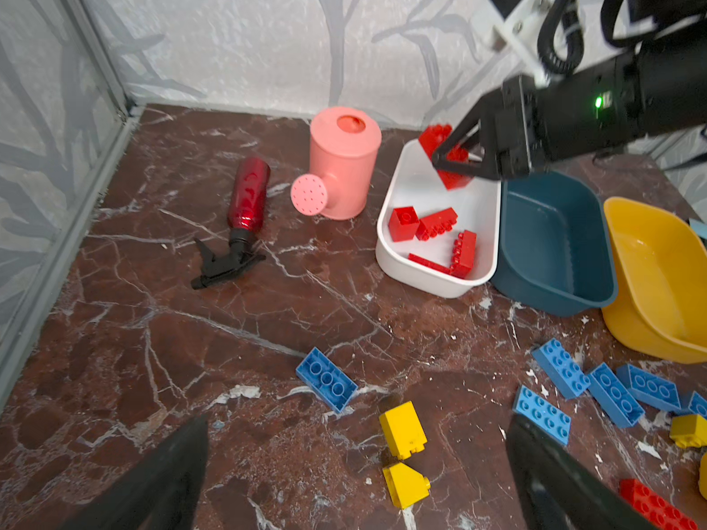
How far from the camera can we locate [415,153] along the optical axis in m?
0.503

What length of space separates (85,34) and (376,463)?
689 millimetres

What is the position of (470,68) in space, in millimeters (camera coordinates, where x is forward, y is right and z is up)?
(573, 227, 354)

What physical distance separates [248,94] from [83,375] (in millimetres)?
499

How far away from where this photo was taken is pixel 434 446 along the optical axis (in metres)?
0.331

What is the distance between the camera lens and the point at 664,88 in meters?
0.174

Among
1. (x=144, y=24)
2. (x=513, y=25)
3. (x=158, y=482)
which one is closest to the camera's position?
(x=158, y=482)

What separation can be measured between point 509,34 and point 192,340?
414 mm

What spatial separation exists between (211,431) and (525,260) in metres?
0.484

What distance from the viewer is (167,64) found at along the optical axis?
20.84 inches

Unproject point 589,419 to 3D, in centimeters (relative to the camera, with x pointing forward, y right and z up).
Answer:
(37.3, 29.5, -18.0)

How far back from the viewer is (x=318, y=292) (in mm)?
403

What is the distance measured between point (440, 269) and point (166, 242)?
374 millimetres

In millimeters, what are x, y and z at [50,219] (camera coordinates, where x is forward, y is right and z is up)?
(431, -431, 61)

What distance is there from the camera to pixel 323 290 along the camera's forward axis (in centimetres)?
40.4

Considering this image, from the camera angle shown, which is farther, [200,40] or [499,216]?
[200,40]

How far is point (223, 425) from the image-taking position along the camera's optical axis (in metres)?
0.311

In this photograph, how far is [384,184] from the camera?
0.523 meters

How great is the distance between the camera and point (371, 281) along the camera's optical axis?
1.388 ft

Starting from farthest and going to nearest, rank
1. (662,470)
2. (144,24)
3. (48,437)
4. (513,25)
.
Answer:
(144,24)
(662,470)
(48,437)
(513,25)

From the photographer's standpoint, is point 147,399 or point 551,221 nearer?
point 147,399

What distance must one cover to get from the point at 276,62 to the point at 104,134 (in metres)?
0.328

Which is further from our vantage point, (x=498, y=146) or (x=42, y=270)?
(x=42, y=270)
